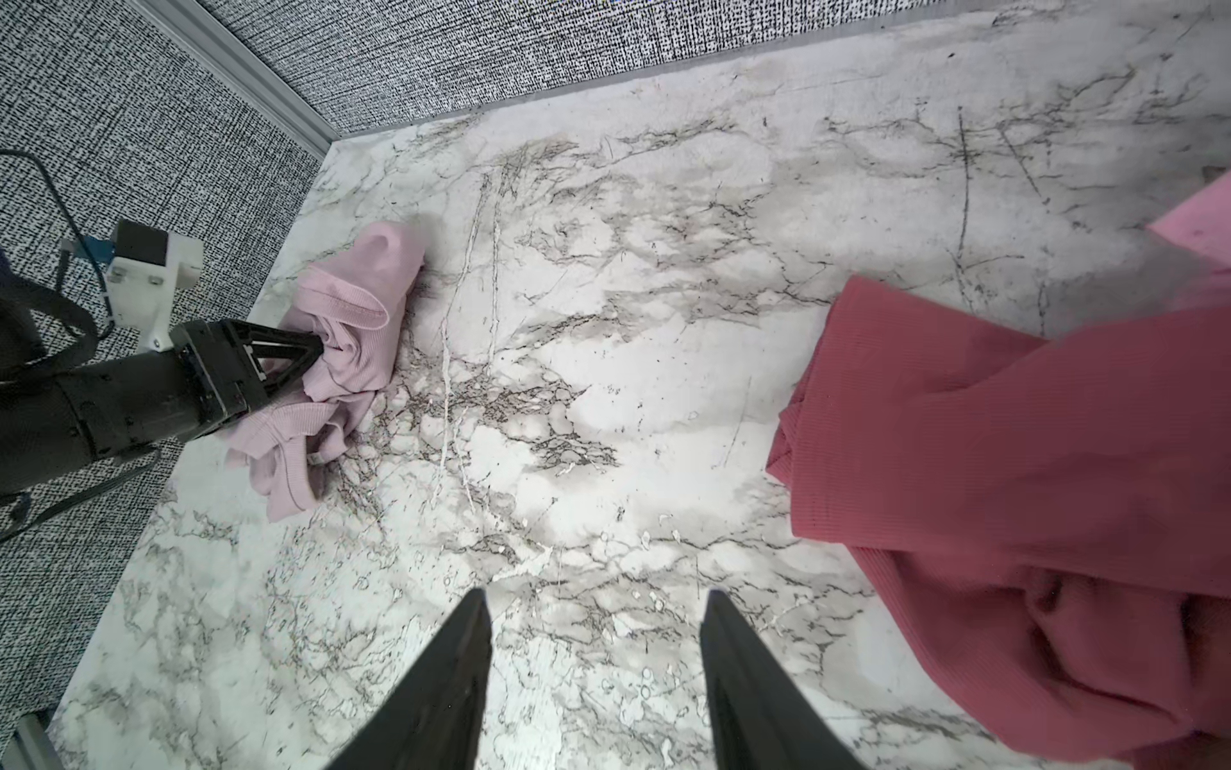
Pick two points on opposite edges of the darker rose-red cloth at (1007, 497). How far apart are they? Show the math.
True size ≈ 15.7 cm
Opposite edges: (989, 728), (1021, 333)
Size in the image = √((1021 − 989)² + (728 − 333)²) = 396 px
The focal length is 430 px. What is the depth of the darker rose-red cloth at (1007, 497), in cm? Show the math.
Depth = focal length × true size / size in the image = 430 × 15.7 / 396 = 17.0 cm
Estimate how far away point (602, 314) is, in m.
0.321
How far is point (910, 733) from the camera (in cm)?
18.4
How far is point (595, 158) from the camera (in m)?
0.380
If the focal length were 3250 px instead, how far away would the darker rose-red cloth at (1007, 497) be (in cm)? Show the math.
Depth = focal length × true size / size in the image = 3250 × 15.7 / 396 = 128.9 cm
